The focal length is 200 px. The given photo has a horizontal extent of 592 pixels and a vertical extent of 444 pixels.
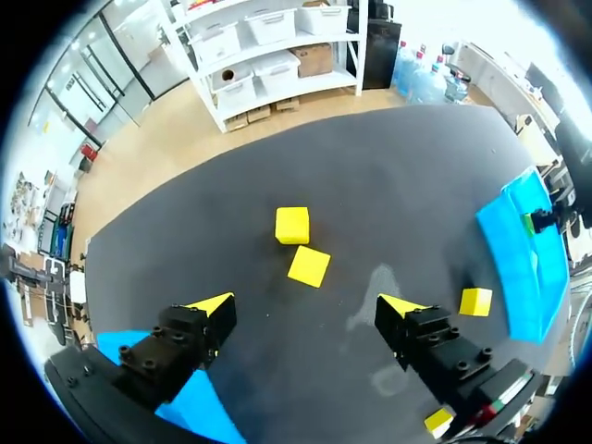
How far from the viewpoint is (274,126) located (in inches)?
48.83

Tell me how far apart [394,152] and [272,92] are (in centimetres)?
125.3

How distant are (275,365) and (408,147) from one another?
0.329m

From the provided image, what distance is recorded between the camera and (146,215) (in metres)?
0.244

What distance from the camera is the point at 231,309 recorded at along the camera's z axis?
106 mm

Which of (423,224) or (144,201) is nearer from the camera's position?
(423,224)

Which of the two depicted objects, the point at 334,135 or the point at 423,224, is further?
the point at 334,135

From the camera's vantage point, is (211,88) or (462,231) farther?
(211,88)

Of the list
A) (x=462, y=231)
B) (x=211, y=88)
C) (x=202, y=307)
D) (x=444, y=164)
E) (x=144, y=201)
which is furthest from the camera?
(x=211, y=88)

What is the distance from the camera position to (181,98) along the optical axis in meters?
1.622

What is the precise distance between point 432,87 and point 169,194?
61.79 inches

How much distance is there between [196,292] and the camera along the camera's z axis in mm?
200

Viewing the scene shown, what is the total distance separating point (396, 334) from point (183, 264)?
0.796 ft

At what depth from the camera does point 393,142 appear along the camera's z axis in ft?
0.798

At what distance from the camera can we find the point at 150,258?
22.0 cm

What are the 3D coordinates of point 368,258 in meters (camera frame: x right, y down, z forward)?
(0.067, 0.035, 0.198)

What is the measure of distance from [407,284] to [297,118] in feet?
4.444

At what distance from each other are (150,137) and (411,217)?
2.423m

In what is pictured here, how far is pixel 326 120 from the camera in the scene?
265 millimetres

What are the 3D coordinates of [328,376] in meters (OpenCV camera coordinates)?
(0.025, 0.158, 0.160)

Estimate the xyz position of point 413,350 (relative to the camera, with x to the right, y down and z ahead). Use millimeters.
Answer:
(45, 52, 60)

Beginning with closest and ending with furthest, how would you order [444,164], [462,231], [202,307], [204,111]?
[202,307] < [462,231] < [444,164] < [204,111]

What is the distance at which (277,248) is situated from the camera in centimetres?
21.0
